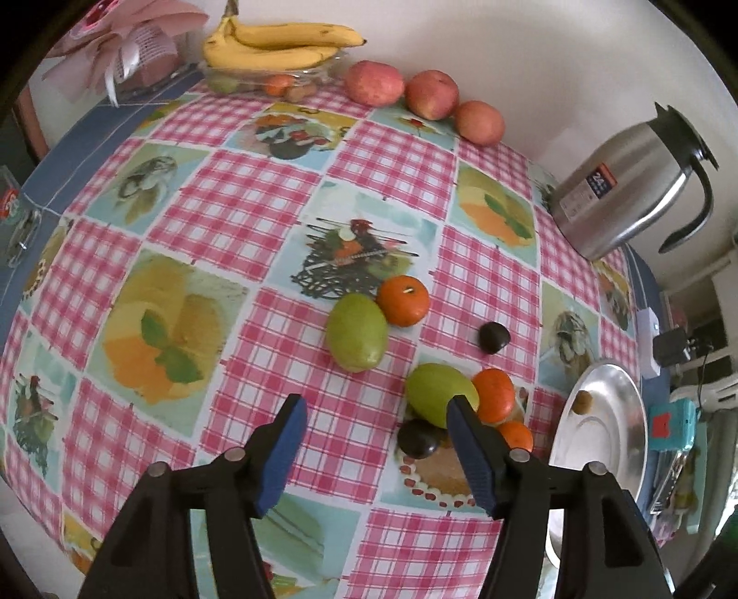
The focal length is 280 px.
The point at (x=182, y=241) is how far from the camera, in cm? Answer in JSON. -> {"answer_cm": 18.6}
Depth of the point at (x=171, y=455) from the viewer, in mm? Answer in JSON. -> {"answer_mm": 140}
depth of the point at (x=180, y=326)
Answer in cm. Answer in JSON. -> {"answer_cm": 16.9}
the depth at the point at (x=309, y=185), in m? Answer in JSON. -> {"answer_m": 0.232}
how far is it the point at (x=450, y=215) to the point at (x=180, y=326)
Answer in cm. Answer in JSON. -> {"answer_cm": 25.9}
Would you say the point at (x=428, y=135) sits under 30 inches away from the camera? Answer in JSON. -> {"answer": true}
